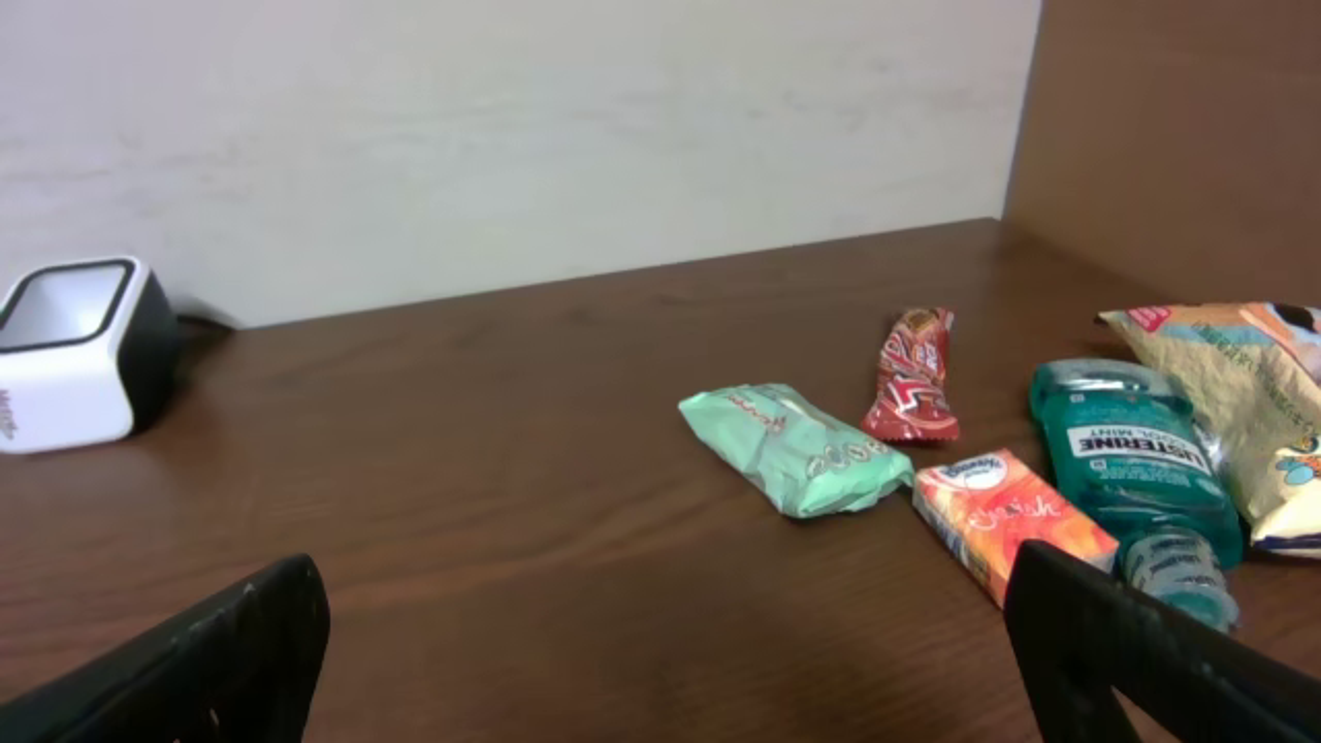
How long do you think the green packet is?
4.5 inches
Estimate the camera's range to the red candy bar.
14.6 inches
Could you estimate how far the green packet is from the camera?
12.8 inches
